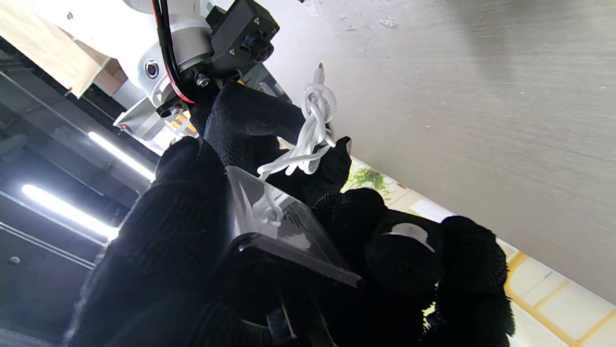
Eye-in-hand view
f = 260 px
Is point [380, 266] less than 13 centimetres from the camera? yes
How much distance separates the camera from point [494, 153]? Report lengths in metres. approx. 0.283 metres
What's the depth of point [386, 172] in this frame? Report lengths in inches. approx. 26.6 inches
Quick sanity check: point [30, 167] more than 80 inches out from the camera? yes
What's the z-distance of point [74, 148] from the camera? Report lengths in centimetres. approx. 285.5 centimetres
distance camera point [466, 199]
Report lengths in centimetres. approx. 42.0 centimetres
